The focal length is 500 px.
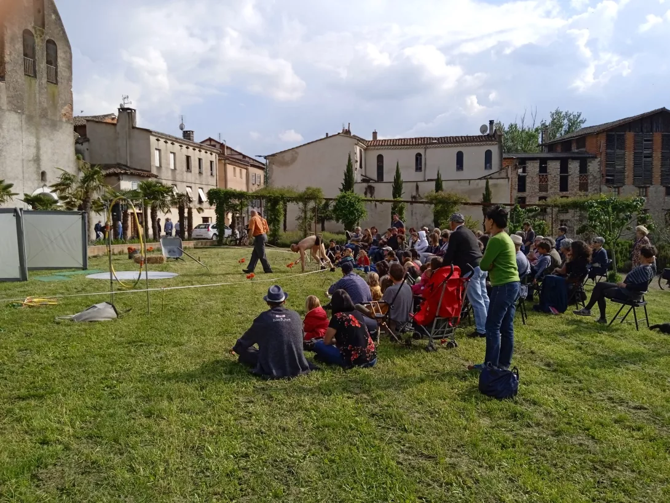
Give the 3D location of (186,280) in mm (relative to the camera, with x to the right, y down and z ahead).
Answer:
(-3668, 706, 12398)

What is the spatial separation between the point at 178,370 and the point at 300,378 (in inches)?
53.6

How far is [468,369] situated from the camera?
5586mm

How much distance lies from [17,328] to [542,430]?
6.98 meters

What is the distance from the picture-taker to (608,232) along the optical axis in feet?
59.7

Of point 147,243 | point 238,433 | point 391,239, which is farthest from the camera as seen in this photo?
point 147,243

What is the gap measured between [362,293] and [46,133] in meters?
28.2

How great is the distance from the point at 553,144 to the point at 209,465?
172 feet

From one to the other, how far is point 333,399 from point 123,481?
193 cm

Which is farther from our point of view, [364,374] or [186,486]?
[364,374]

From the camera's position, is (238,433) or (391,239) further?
(391,239)

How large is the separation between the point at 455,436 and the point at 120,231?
2514 cm

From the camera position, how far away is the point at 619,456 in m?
3.63

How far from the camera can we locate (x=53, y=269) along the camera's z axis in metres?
14.3

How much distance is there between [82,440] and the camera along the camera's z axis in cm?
377

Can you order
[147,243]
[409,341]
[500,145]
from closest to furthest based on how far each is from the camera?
[409,341] → [147,243] → [500,145]

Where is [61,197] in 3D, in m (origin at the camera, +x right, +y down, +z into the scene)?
(-12.61, -2.48, 23.11)

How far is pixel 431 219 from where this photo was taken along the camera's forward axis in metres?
34.7

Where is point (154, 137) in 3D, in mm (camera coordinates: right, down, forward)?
(-14033, -8869, 39031)

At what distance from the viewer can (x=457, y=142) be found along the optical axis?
4591 cm

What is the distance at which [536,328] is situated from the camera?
25.2 feet

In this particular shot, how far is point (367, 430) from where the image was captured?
3.99 meters

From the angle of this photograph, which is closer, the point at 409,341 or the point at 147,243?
the point at 409,341
